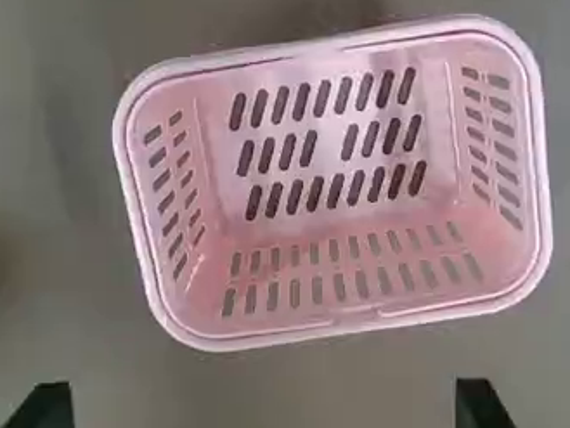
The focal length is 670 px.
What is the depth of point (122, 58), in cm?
57.1
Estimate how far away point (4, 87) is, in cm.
57.6
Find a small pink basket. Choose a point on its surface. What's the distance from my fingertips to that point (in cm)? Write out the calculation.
Where the fingertips would meet: at (270, 385), depth ~ 15.6 cm
Small pink basket: at (349, 182), depth ~ 59.2 cm
Ahead = object depth - fingertip depth = 59.2 - 15.6 = 43.6 cm
Right of the fingertips ~ 4.6 cm
Down from the fingertips ~ -2.6 cm
Total distance = sqrt(ahead**2 + right**2 + down**2) = sqrt(43.6**2 + 4.6**2 + (-2.6)**2) = 43.9 cm
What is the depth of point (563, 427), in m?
0.64
